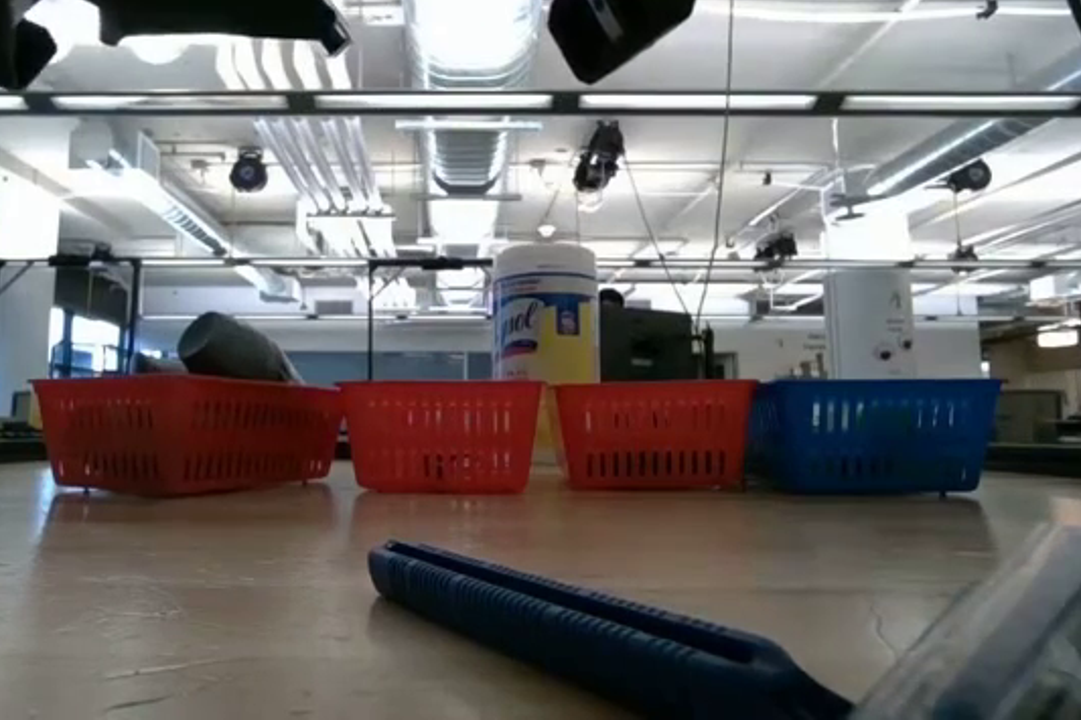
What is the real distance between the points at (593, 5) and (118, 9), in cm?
18.3
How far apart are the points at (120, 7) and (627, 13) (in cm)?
18.3
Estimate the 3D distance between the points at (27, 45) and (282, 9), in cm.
8.3
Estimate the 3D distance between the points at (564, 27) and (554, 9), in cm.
0.8
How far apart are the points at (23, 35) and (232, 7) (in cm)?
7.1
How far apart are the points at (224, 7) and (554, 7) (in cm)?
13.3
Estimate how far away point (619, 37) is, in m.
0.254
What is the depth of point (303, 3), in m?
0.236
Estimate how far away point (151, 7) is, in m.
0.232
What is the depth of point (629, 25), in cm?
25.0
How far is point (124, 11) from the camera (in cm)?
22.9
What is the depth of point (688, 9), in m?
0.238
